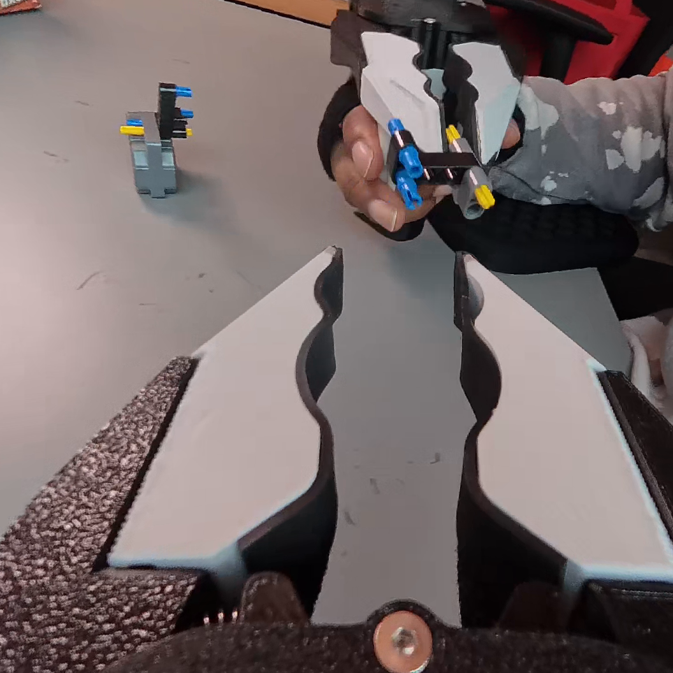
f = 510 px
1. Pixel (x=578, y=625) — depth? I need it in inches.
2.5 in
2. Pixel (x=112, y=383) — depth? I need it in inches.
9.6 in
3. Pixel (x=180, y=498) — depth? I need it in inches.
2.9 in
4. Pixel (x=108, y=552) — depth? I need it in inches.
2.7 in
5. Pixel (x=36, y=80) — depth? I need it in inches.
16.0 in
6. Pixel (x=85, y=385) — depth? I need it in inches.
9.5 in
